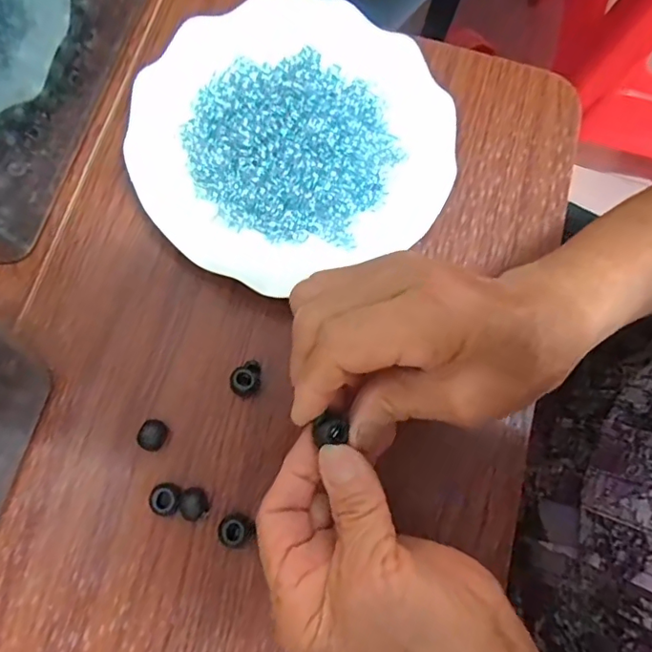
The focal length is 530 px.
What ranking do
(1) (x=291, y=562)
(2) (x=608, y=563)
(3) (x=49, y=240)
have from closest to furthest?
(1) (x=291, y=562)
(2) (x=608, y=563)
(3) (x=49, y=240)

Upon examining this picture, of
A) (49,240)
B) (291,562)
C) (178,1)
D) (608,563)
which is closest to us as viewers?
(291,562)

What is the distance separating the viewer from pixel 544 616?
1.077 feet

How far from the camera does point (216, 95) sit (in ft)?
1.03

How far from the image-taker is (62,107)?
27.7cm

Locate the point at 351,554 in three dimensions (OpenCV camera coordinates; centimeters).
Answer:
(0.9, 8.3, 19.6)

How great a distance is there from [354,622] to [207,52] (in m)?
0.31

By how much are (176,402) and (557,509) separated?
234mm

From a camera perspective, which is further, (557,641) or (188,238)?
(557,641)

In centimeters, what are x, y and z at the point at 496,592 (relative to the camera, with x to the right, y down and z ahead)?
(6.7, 10.5, 21.5)

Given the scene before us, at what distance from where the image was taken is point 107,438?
279mm

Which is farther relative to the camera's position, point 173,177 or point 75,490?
point 173,177

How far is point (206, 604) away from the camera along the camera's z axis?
0.877ft

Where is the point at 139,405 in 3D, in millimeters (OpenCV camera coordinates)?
(-100, 42, 283)

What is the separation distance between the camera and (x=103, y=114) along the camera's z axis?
13.06 inches

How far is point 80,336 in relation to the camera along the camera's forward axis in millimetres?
289

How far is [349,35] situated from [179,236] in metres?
0.17

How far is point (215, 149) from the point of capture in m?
0.30

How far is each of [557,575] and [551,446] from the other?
0.08 meters

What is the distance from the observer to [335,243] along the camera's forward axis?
0.30m

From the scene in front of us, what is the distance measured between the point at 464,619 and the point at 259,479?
0.13 meters

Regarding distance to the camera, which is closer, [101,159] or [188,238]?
[188,238]

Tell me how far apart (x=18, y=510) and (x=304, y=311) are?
189 mm
